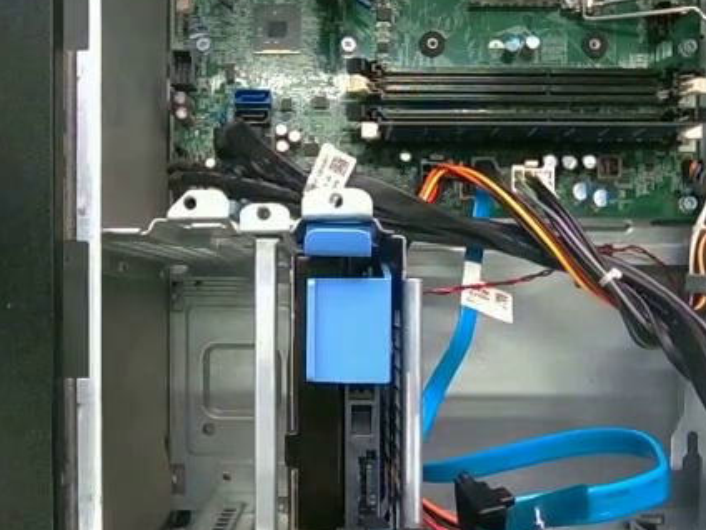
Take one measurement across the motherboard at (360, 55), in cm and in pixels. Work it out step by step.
True size ≈ 24.2 cm
Edges: (172, 53), (699, 60)
Size in pixels = √((699 − 172)² + (60 − 53)²) = 527 px
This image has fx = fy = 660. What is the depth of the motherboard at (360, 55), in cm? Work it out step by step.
Depth = focal length × true size / size in pixels = 660 × 24.2 / 527 = 30.3 cm
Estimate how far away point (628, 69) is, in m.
0.297
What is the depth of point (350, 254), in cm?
16.1
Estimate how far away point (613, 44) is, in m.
0.303
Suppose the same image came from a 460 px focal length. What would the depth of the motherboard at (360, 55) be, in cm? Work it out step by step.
Depth = focal length × true size / size in pixels = 460 × 24.2 / 527 = 21.1 cm
